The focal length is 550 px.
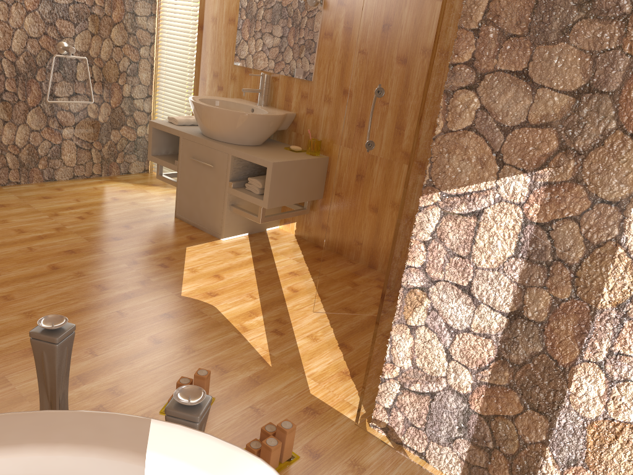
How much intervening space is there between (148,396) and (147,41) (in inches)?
122

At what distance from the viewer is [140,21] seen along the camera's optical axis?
13.2ft

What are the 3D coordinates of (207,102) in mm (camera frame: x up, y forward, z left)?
(868, 3524, 701)

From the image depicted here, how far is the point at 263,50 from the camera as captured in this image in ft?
11.6

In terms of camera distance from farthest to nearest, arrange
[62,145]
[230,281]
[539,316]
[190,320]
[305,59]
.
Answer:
[62,145]
[305,59]
[230,281]
[190,320]
[539,316]

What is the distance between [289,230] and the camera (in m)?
3.66

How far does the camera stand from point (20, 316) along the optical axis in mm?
2226

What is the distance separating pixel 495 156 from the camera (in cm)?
143

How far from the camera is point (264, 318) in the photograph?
8.24 feet

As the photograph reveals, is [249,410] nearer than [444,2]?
No

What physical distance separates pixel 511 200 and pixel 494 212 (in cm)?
6

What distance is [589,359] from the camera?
4.47 ft

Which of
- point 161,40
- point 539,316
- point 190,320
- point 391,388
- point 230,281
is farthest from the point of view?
point 161,40

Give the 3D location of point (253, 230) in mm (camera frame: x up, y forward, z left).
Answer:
(46, 3519, 407)

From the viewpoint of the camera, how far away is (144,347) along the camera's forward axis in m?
2.14

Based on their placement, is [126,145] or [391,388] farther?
[126,145]

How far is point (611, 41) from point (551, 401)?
2.94ft

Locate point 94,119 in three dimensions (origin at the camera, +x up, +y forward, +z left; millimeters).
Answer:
(858, 3996, 1615)

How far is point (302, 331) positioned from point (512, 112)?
1.41 m

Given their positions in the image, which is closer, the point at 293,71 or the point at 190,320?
the point at 190,320

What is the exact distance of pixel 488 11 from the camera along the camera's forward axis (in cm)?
137

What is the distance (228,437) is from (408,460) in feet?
1.91

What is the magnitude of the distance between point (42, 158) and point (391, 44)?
2723 mm
